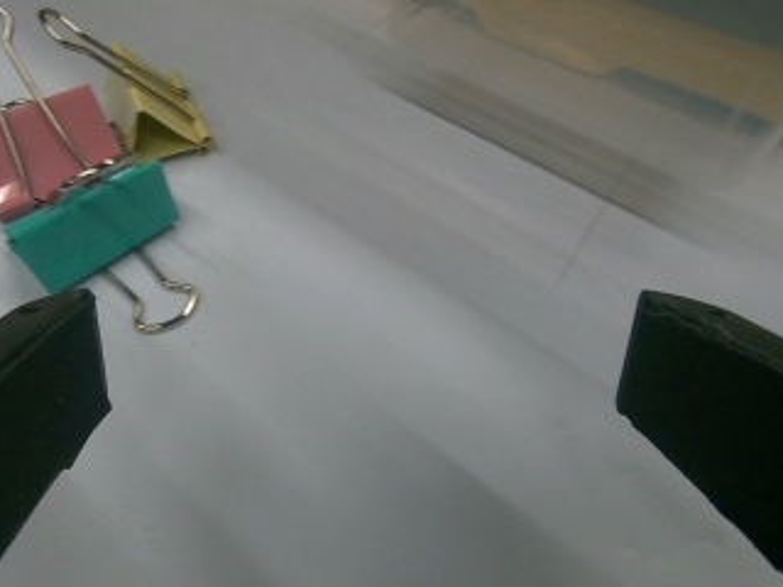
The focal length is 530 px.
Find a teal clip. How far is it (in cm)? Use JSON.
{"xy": [94, 226], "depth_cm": 13.8}
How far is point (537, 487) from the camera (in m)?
0.118
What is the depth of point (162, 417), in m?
0.123
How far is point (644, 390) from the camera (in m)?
0.083
